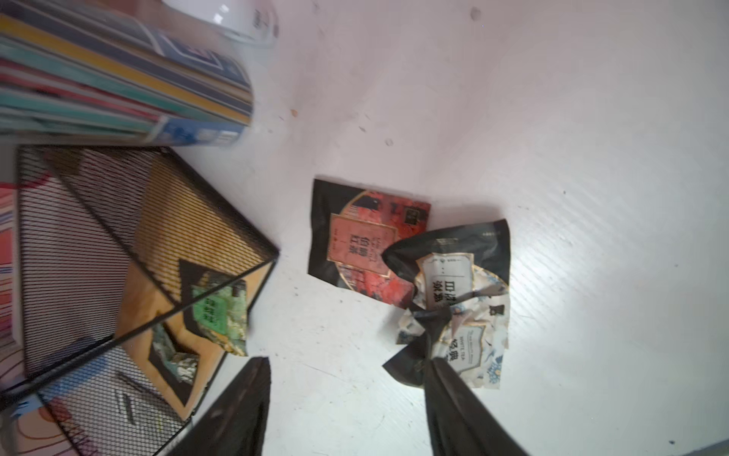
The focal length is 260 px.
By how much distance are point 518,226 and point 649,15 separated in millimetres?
105

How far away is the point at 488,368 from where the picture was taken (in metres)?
0.181

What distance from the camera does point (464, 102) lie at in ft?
0.499

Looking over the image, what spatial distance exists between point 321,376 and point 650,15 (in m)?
0.311

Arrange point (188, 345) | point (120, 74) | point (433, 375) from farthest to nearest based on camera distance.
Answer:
point (188, 345)
point (120, 74)
point (433, 375)

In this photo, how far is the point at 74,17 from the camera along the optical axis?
111mm

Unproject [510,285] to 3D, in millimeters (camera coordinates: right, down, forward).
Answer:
(103, 35, 168)

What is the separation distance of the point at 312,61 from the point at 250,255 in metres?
0.148

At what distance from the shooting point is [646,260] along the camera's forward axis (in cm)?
13.8

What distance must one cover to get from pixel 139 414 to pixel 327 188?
50.6cm

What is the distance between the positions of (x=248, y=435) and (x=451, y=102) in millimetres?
174

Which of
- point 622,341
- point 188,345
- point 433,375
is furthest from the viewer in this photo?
point 188,345

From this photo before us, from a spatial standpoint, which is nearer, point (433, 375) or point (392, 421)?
point (433, 375)

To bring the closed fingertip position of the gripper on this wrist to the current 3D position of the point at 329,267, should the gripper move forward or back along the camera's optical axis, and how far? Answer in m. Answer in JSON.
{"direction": "forward", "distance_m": 0.115}

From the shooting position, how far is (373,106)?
0.171 m

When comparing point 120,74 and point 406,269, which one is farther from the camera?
point 406,269

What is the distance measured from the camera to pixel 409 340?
0.184 meters

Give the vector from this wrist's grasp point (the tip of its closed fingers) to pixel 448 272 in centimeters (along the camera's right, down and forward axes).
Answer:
(6.2, -2.3, 7.6)

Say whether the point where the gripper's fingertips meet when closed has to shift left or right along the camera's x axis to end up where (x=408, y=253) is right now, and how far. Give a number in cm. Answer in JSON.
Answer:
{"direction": "right", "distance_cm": 3.6}

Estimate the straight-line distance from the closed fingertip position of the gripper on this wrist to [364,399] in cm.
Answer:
16.8

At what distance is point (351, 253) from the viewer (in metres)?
0.198

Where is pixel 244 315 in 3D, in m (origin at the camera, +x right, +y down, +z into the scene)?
(-0.105, 0.078, 0.243)

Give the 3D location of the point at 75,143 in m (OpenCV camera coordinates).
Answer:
(-0.150, -0.042, 0.136)

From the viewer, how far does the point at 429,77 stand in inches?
6.14

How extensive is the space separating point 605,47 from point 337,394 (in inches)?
11.64

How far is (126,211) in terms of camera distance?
0.916 feet

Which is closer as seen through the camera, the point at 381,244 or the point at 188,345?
the point at 381,244
